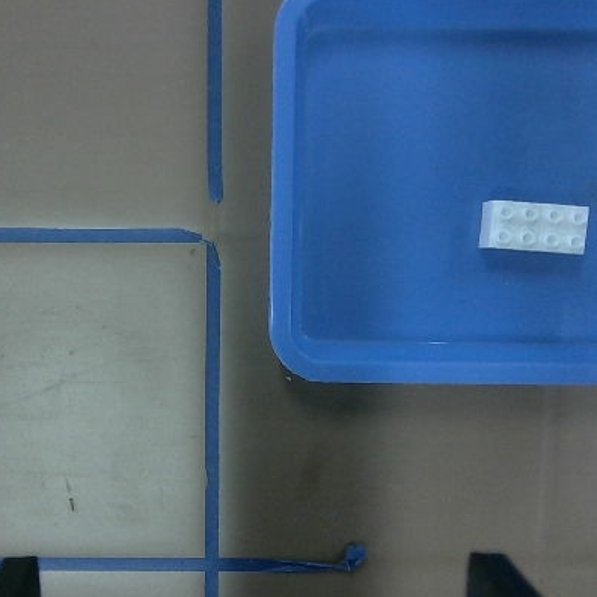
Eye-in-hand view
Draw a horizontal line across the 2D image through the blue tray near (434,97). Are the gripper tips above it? No.
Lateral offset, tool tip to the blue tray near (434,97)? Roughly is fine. Roughly 0.15 meters to the right for the blue tray near (434,97).
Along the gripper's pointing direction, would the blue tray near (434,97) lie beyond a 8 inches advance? yes
